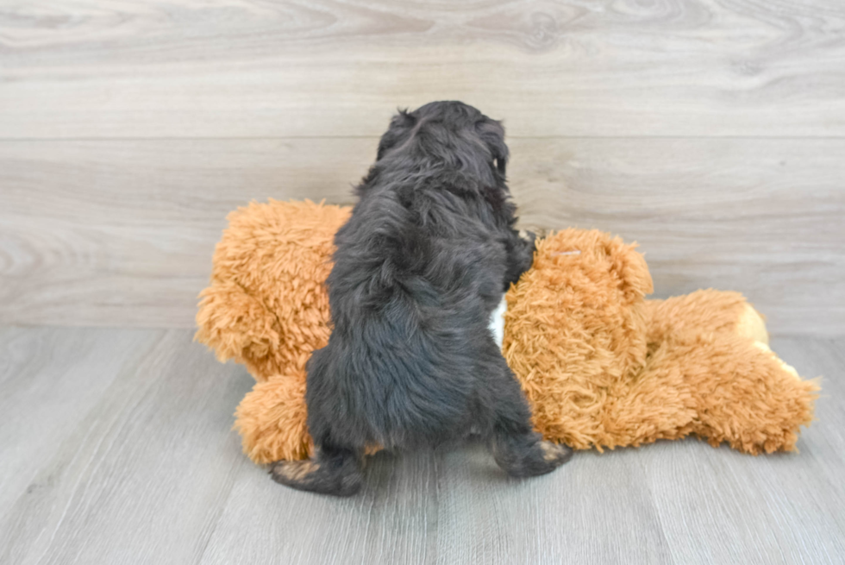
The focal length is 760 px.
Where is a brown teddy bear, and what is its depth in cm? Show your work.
Position in the image: (546, 342)
Edges: (201, 295), (813, 386)
Span in pixels = sqrt((813 - 201)^2 + (386 - 295)^2) = 619 px
Actual span ≈ 47.3 cm
Depth = focal length * actual span / span in pixels = 760 * 47.3 / 619 = 58.1 cm
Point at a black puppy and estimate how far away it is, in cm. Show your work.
Position in the image: (420, 309)
Edges: (354, 492), (454, 102)
Span in pixels = sqrt((454 - 354)^2 + (492 - 102)^2) = 403 px
Actual span ≈ 26.7 cm
Depth = focal length * actual span / span in pixels = 760 * 26.7 / 403 = 50.4 cm
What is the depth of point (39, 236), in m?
0.746
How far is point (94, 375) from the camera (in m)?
0.702
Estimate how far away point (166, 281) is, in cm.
75.9
